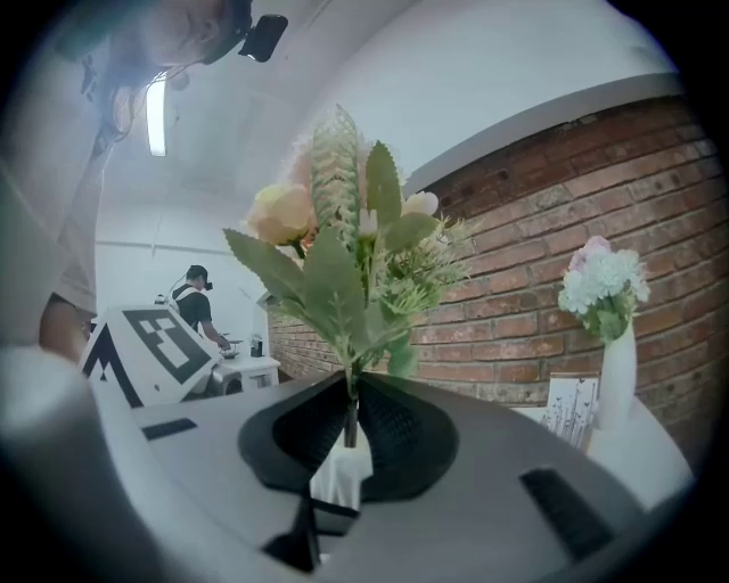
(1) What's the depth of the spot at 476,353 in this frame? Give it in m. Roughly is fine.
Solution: Approximately 0.4 m.
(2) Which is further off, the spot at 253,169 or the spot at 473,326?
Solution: The spot at 253,169 is further away.
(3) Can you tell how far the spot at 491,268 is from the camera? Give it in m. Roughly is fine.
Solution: Its depth is about 0.4 m.
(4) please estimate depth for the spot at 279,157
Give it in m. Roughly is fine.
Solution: The depth is 1.8 m.
